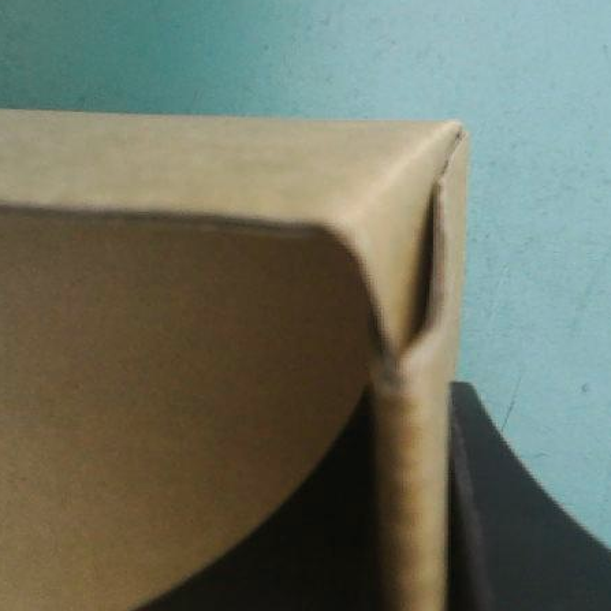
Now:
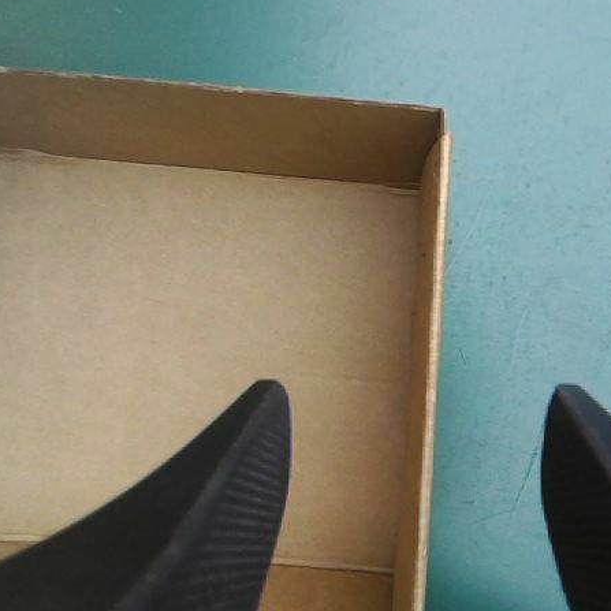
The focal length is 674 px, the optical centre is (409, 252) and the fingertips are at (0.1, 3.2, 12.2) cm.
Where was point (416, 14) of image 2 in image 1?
out of view
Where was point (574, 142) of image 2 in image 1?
[559, 108]
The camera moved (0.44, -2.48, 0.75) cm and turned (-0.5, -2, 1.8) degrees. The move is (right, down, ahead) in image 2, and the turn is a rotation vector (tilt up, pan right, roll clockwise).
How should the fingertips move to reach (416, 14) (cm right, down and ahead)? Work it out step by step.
In image 1: out of view, so can't triangulate
Depth ≈ 33.0 cm
Right of the camera = (x − centre x) × depth / focal length = (416 − 409) × 33.0 / 674 = 0.3 cm
Down from the camera = (y − centre y) × depth / focal length = (14 − 252) × 33.0 / 674 = -11.7 cm
Offset = (right, down, depth) − fingertips = (0.3, -11.7, 33.0) − (0.1, 3.2, 12.2) = (0.2, -14.9, 20.8) cm
If I closed now, would that point be between the fingertips? no
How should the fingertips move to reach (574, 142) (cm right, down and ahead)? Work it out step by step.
In image 1: (559, 108)
Lens distortion: small
Corrected for the turn = (559, 108) rotated by (0.5, 2, -1.8) degrees = (579, 96)
Parallax in y = 96 − 142 = -46 px
Pixels from centre = 96 − 252 = -156 px
Depth = (focal length × move down − pixels from centre × move ahead) / parallax = (674 × (-2.48) − (-156) × 0.75) / (-46) = (-1671.52 − (-117)) / (-46) = -1554.52 / (-46) = 33.8 cm
Right of the camera = (x − centre x) × depth / focal length = (574 − 409) × 33.8 / 674 = 8.3 cm
Down from the camera = (y − centre y) × depth / focal length = (142 − 252) × 33.8 / 674 = -5.5 cm
Offset = (right, down, depth) − fingertips = (8.3, -5.5, 33.8) − (0.1, 3.2, 12.2) = (8.2, -8.7, 21.6) cm
If I closed now, would that point be between the fingertips? no
